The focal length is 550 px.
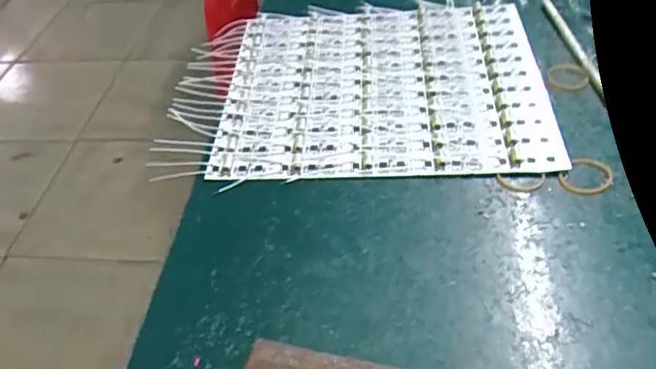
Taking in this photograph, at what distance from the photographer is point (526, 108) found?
361 millimetres

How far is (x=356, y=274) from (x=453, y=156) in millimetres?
101

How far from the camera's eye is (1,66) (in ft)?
6.59

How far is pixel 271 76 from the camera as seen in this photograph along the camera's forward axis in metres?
0.40

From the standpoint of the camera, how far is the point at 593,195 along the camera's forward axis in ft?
1.04

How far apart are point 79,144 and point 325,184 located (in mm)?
1313

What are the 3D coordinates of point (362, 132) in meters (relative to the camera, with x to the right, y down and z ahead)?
(0.022, -0.034, 0.355)

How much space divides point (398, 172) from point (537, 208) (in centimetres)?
8.3

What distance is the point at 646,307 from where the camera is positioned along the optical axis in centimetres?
26.7

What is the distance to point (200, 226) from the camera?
12.98 inches

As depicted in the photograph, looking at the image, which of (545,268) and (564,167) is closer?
(545,268)

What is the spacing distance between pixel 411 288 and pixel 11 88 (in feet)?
6.88

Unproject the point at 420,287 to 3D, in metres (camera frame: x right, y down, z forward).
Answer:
(0.049, 0.054, 0.286)

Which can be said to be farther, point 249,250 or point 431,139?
point 431,139

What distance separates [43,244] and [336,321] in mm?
1209

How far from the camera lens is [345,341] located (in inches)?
10.60

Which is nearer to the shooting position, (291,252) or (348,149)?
(291,252)

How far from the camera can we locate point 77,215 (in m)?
1.29

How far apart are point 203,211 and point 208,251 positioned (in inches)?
1.23

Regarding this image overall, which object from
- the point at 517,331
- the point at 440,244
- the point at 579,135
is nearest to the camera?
the point at 517,331

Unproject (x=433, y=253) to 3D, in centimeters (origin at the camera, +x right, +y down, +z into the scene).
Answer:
(5.8, 3.8, 29.9)

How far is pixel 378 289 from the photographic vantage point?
0.29 m

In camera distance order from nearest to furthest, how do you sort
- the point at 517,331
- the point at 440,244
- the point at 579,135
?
1. the point at 517,331
2. the point at 440,244
3. the point at 579,135
